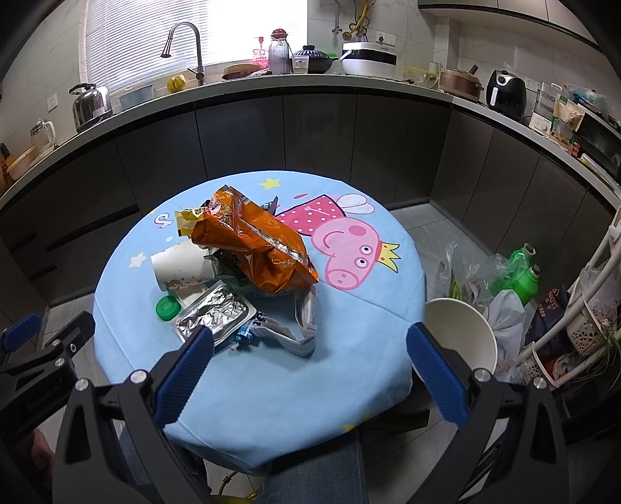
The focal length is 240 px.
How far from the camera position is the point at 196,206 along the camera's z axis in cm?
45.2

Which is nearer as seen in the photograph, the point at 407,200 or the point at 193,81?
the point at 193,81

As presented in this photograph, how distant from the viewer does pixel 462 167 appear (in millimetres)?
1145

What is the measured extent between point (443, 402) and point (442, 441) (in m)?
0.842

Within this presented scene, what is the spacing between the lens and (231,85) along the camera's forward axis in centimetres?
65.2

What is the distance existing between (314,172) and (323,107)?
309mm

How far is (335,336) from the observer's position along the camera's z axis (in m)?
0.257

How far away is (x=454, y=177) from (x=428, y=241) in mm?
470

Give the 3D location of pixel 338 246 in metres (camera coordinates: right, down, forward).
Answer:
(0.041, -0.018, 0.364)

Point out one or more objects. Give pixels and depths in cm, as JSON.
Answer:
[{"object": "orange snack bag", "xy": [252, 244], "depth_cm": 22.0}, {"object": "foil tray", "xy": [214, 316], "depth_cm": 25.5}, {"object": "white bowl-like bin", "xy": [462, 333], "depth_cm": 41.6}, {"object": "green cap", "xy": [167, 307], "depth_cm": 27.1}, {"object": "paper cup", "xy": [182, 269], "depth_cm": 27.2}, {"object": "crumpled striped wrapper", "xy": [301, 346], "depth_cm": 21.9}]

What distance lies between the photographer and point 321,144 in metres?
0.966

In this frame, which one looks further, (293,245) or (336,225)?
(336,225)

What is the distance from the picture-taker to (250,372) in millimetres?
225

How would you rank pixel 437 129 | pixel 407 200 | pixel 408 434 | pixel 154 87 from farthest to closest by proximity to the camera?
1. pixel 407 200
2. pixel 437 129
3. pixel 154 87
4. pixel 408 434

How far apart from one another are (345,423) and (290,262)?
0.570 feet

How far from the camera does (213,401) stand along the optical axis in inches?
7.78

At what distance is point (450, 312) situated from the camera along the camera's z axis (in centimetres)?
41.7

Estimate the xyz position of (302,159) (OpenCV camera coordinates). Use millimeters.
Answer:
(-40, -430, 986)
